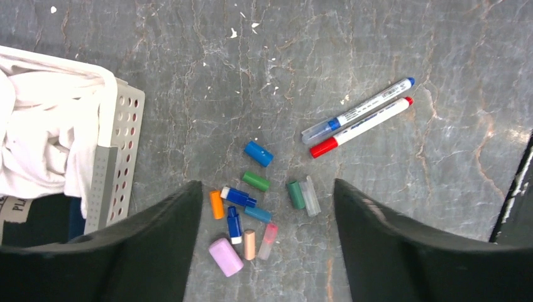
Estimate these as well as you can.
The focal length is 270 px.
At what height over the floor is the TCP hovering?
15.8 centimeters
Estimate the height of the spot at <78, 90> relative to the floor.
5.9 centimeters
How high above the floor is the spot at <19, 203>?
7.4 centimeters
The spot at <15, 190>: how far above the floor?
8.4 centimeters
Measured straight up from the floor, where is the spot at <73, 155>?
8.9 centimeters
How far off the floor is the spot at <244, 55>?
0.0 centimeters
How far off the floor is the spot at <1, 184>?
8.9 centimeters
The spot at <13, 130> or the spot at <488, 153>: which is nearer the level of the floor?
the spot at <488, 153>
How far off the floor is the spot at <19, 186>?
8.3 centimeters
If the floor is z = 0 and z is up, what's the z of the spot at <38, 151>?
9.4 centimeters
